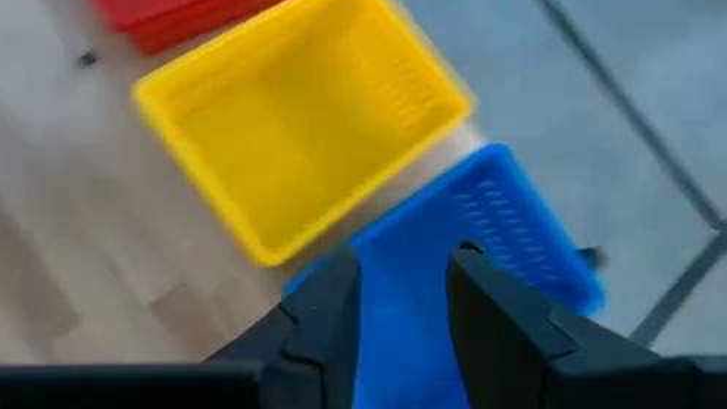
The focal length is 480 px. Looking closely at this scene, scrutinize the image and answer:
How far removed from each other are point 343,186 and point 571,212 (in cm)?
137.8

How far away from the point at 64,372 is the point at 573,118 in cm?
177.5

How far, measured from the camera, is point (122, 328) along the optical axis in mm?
402

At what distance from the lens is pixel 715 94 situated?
1.861 m

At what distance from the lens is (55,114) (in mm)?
420

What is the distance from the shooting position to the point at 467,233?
1.153 feet

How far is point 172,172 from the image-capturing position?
440 mm

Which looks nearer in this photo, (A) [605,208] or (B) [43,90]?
(B) [43,90]

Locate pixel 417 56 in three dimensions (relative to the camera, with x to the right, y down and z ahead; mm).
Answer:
(34, -94, 299)

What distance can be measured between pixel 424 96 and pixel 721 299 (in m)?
1.822

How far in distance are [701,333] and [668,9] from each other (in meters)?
1.252

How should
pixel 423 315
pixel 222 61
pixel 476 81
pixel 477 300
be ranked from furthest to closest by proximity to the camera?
pixel 476 81, pixel 423 315, pixel 222 61, pixel 477 300

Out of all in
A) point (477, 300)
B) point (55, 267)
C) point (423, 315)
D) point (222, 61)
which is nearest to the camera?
point (477, 300)

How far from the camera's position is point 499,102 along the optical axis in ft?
5.084

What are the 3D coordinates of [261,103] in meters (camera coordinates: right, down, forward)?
(-0.073, -0.072, 0.337)

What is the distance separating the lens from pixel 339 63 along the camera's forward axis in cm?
34.6

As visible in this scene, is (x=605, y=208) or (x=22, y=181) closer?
(x=22, y=181)

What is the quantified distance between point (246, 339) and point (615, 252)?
1708 millimetres

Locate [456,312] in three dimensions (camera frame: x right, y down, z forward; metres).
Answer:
(0.019, 0.021, 0.096)

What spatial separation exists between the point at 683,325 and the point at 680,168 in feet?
1.818

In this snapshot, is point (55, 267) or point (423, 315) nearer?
point (423, 315)

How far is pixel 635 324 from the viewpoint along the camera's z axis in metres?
1.515

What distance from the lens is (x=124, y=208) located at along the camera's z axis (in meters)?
0.422
